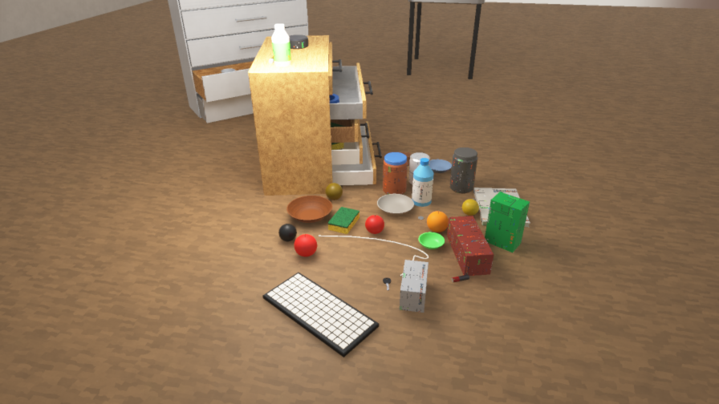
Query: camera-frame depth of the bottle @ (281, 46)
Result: 1.54m.
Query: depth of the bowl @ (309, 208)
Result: 1.66m.
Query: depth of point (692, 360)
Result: 1.10m.
